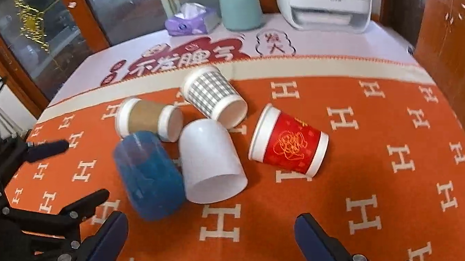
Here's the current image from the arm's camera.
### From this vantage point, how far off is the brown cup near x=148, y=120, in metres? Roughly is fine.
About 0.28 m

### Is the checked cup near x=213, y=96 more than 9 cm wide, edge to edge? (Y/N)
N

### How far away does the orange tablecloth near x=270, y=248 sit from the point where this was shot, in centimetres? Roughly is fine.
About 21 cm

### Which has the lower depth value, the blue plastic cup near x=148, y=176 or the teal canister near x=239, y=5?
The blue plastic cup

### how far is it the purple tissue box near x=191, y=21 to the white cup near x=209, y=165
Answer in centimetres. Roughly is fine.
About 49 cm

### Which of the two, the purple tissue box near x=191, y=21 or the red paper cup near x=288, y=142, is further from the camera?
The purple tissue box

